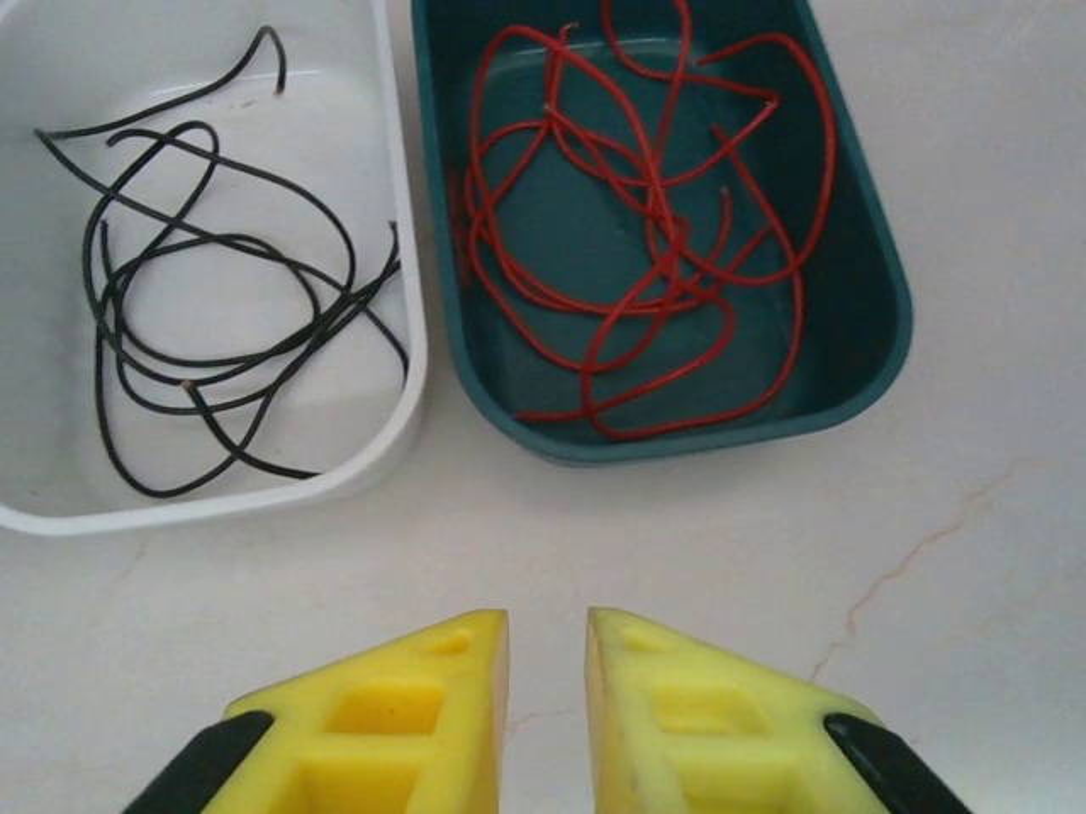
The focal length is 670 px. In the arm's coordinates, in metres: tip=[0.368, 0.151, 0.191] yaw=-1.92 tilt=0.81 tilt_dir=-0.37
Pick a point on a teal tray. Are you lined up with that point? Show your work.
Teal tray: at (564, 221)
Spot straight below the gripper: (536, 643)
Offset right in the image ≈ 0.011 m
Offset up in the image ≈ 0.186 m
Image right, in the arm's axes = (cos(yaw), sin(yaw)) = (cos(-1.92), sin(-1.92)) = (-0.342, -0.940)
Image up, in the arm's axes = (-sin(yaw), cos(yaw)) = (0.940, -0.342)
Move = offset right × image right + offset up × image up = 0.011 × (-0.342, -0.940) + 0.186 × (0.940, -0.342) = (0.171, -0.074) m
New position = tip + move = (0.368, 0.151) + (0.171, -0.074) = (0.539, 0.077) m
Length of the move = √(0.171² + (-0.074)²) = 0.186 m
Lined up (within 0.02 m)? 0.186 ≥ 0.02, so no
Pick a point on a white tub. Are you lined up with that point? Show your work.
White tub: at (80, 60)
Spot straight below the gripper: (536, 643)
Offset right in the image ≈ -0.210 m
Offset up in the image ≈ 0.245 m
Image right, in the arm's axes = (cos(yaw), sin(yaw)) = (cos(-1.92), sin(-1.92)) = (-0.342, -0.940)
Image up, in the arm's axes = (-sin(yaw), cos(yaw)) = (0.940, -0.342)
Move = offset right × image right + offset up × image up = -0.210 × (-0.342, -0.940) + 0.245 × (0.940, -0.342) = (0.302, 0.114) m
New position = tip + move = (0.368, 0.151) + (0.302, 0.114) = (0.670, 0.265) m
Length of the move = √(0.302² + 0.114²) = 0.323 m
Lined up (within 0.02 m)? 0.323 ≥ 0.02, so no
